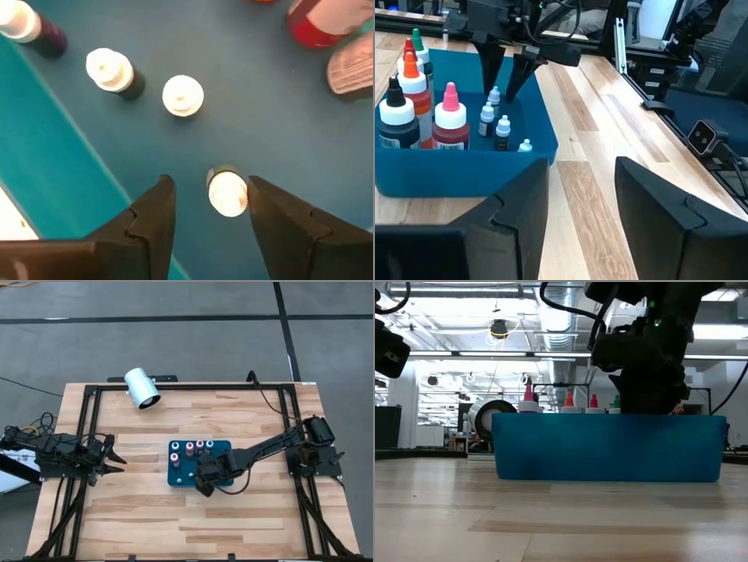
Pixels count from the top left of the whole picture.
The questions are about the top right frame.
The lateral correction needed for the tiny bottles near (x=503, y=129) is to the left.
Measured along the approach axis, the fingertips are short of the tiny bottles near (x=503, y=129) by 241 mm.
